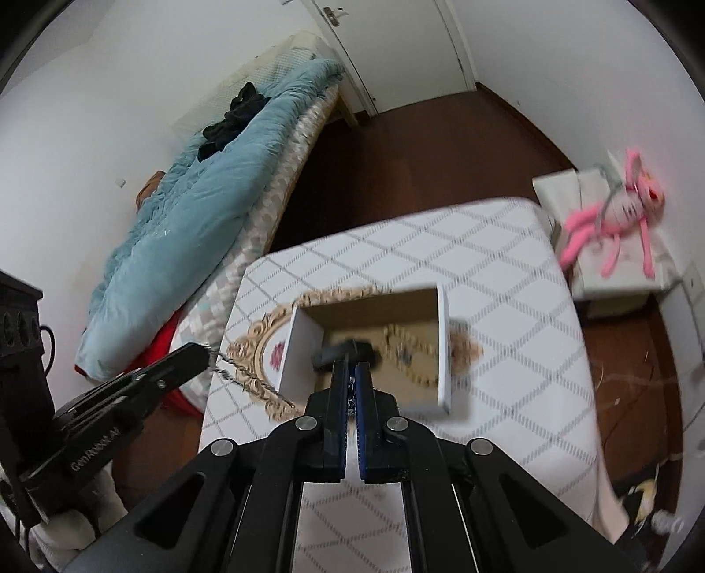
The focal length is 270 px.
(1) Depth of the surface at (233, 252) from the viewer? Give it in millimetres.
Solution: 615mm
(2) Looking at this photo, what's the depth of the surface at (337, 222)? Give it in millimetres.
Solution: 1252mm
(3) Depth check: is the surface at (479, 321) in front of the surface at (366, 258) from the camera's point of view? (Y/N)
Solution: Y
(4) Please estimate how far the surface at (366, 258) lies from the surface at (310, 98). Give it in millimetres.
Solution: 1206mm
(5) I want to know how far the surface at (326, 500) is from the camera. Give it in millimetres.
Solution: 257mm
